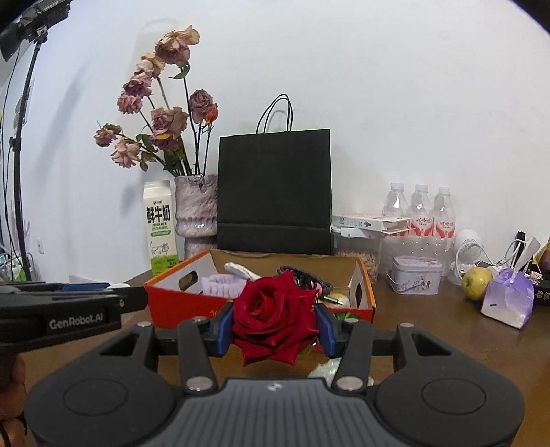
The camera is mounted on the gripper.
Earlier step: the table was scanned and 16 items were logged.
<question>What's the depth of the point at pixel x=273, y=315 in this frame (mm)?</question>
<answer>~123 mm</answer>
<question>Which is closer to the camera if you compare the surface at x=444, y=429 and the point at pixel x=416, y=280?</question>
<answer>the surface at x=444, y=429</answer>
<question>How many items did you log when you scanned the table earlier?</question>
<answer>16 items</answer>
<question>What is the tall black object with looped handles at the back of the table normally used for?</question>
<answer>It is a bag for carrying things such as shopping or gifts.</answer>
<question>Guess how far the point at pixel x=476, y=279 is from the lens. Give it in mm.</question>
<answer>~388 mm</answer>
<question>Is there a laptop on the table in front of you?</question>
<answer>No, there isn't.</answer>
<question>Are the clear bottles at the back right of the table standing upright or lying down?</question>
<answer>Standing upright</answer>
